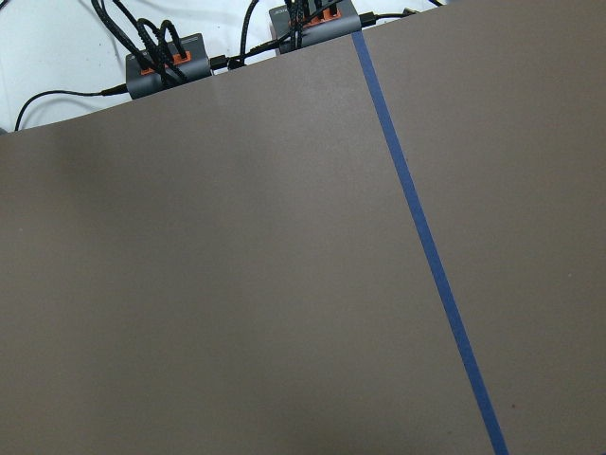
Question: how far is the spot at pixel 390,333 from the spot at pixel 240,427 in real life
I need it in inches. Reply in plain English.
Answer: Close to 5.6 inches.

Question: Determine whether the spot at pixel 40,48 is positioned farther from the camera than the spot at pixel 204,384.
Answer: Yes

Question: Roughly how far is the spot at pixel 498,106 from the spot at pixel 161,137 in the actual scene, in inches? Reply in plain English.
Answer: It's about 11.7 inches.

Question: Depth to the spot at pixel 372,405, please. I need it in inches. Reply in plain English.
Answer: The spot at pixel 372,405 sits about 13.6 inches away.

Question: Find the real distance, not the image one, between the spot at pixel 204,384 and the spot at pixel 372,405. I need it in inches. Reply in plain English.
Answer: Roughly 5.3 inches in a straight line.

